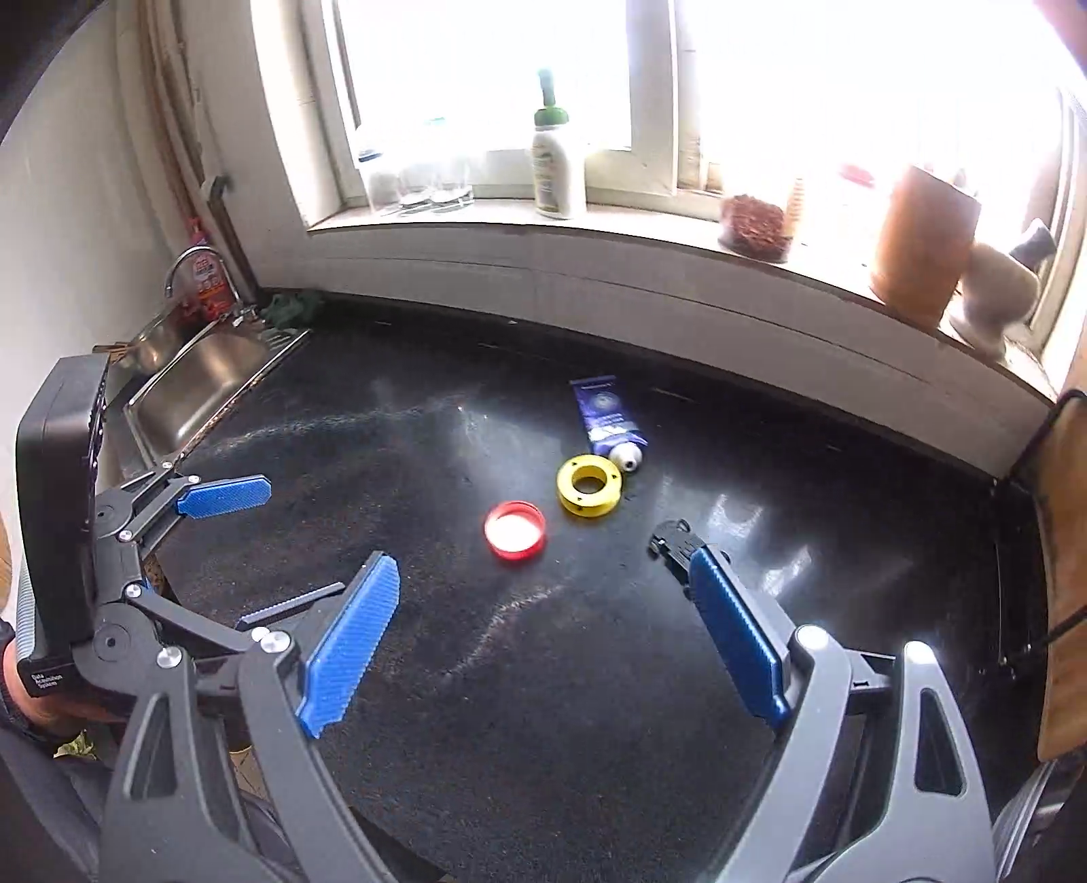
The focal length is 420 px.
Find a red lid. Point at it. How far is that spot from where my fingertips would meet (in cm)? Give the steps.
Where the fingertips would meet: pixel (549, 559), depth ~ 12.9 cm
Red lid: pixel (515, 528), depth ~ 35.9 cm
Ahead = object depth - fingertip depth = 35.9 - 12.9 = 23.0 cm
Right of the fingertips ~ -2.8 cm
Down from the fingertips ~ 3.7 cm
Total distance = sqrt(ahead**2 + right**2 + down**2) = sqrt(23.0**2 + (-2.8)**2 + 3.7**2) = 23.5 cm
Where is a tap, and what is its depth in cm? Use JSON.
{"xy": [239, 308], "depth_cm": 71.0}
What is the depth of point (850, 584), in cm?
28.7
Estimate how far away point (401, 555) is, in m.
0.355
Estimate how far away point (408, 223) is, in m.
0.477
